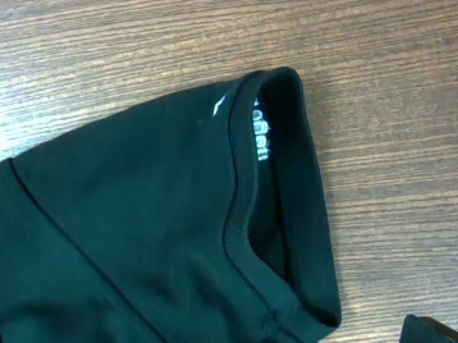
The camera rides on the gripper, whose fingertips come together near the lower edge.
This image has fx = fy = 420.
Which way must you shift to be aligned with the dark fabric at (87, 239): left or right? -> left
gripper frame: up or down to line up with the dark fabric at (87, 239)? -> down
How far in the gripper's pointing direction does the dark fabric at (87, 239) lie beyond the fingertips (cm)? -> 11.9cm
